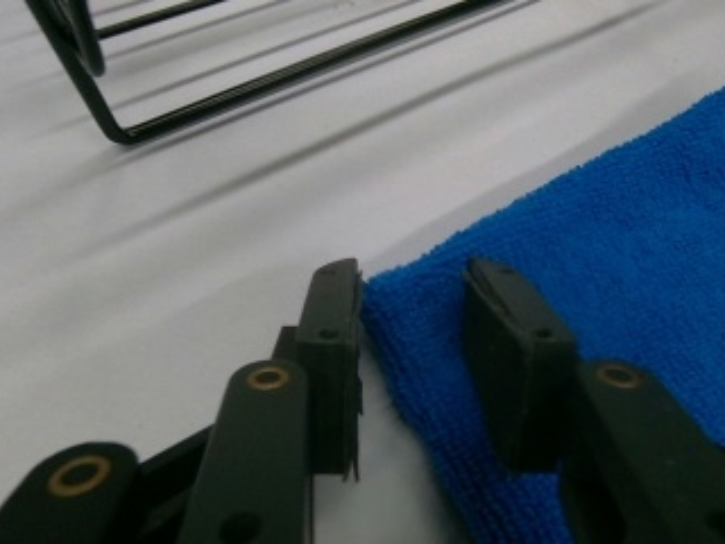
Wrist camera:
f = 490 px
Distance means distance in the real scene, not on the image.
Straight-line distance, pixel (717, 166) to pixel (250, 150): 119 millimetres.
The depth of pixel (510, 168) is 140 millimetres.
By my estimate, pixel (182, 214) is 122 millimetres from the camera.
